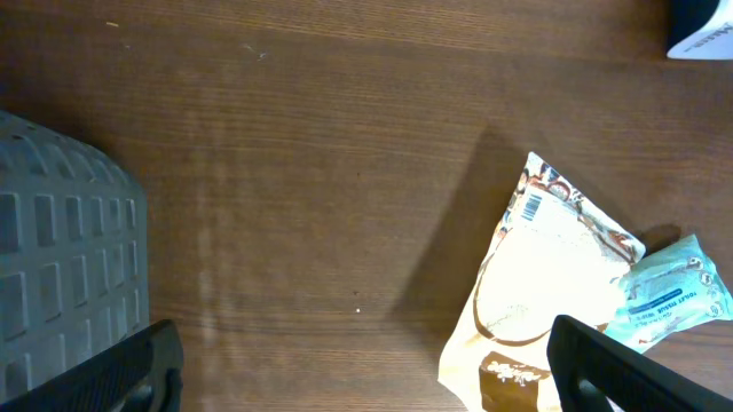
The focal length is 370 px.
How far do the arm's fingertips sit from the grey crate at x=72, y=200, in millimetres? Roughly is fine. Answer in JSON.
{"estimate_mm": 211}
